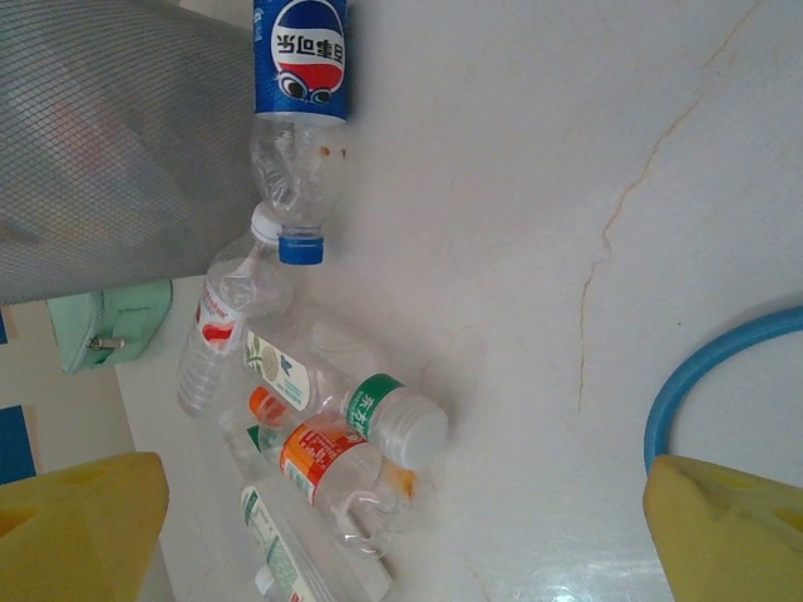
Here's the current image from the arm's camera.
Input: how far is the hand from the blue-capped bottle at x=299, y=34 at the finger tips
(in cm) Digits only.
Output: 27.2
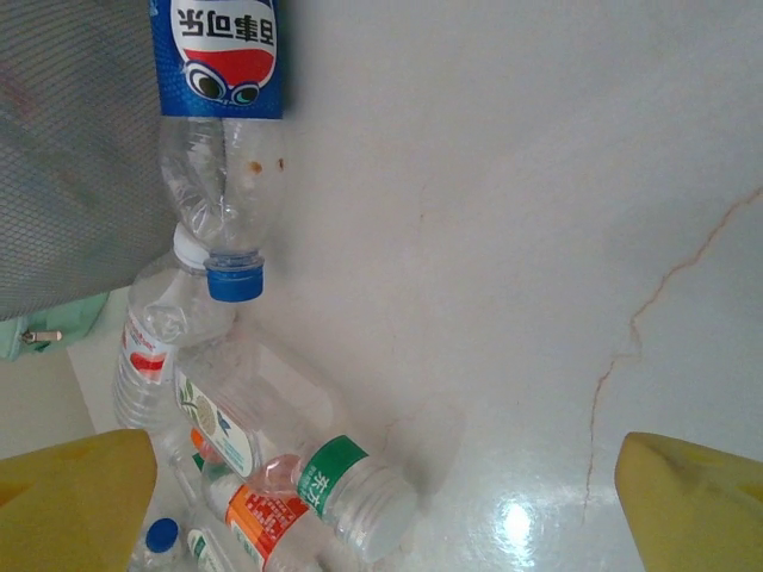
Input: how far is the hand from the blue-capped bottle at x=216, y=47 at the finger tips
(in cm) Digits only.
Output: 18.5
